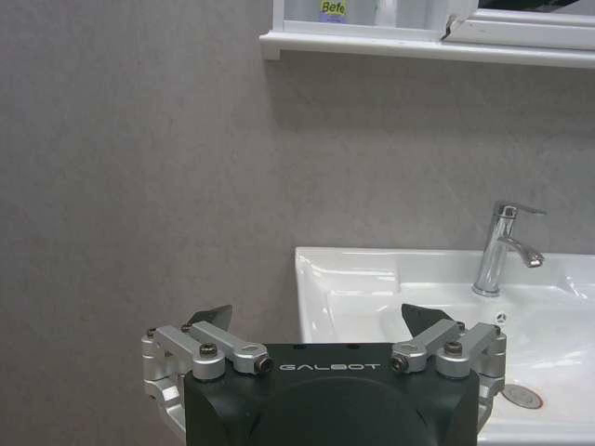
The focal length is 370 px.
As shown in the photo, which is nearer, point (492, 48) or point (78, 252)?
point (492, 48)

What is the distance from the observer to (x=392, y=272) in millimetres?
745

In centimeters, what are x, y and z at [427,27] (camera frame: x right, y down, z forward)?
(23.0, -36.3, 65.6)

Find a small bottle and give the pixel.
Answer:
(334, 10)

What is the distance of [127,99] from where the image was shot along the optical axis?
2.207ft

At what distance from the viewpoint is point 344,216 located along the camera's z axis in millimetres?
752

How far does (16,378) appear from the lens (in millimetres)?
802

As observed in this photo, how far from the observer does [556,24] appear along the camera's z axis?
1.882 ft

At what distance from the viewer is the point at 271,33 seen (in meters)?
0.56

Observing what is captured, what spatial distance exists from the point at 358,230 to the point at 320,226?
0.08 m

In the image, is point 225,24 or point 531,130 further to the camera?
point 531,130

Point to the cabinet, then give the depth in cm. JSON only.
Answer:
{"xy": [372, 45], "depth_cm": 56.4}

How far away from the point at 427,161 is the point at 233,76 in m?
0.41

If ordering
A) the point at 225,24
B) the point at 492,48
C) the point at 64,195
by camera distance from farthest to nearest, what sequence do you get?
the point at 64,195
the point at 225,24
the point at 492,48

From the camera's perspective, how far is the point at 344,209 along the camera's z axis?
0.75m

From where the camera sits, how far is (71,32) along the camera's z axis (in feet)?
2.10

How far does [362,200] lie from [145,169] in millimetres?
432

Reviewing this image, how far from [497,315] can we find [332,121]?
0.48 metres

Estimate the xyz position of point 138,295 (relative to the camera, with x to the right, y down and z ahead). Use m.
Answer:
(-0.343, 0.145, 0.772)
